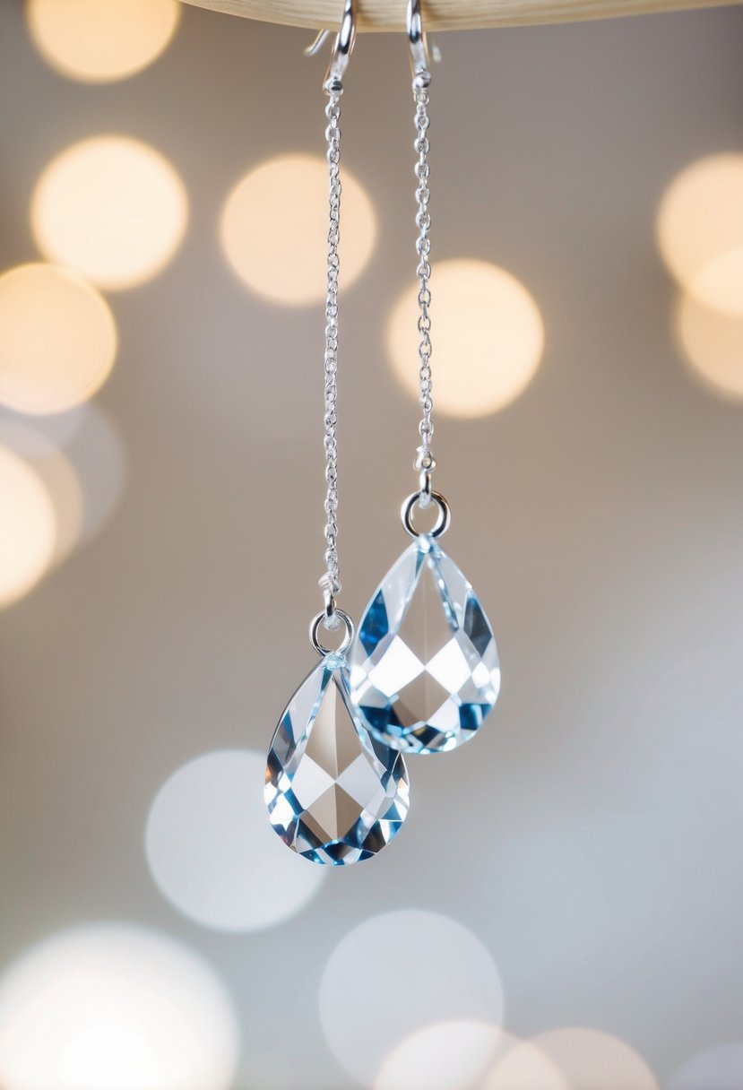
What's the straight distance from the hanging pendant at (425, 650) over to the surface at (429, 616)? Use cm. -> Roughly 0.3 cm.
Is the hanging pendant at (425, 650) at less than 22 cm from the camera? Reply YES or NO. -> YES.
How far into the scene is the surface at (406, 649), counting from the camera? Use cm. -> Roughly 9.4 cm.
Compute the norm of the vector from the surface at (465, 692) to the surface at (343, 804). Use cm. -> Roughly 1.7 cm.
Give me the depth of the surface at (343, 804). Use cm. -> Roughly 10.1 cm.
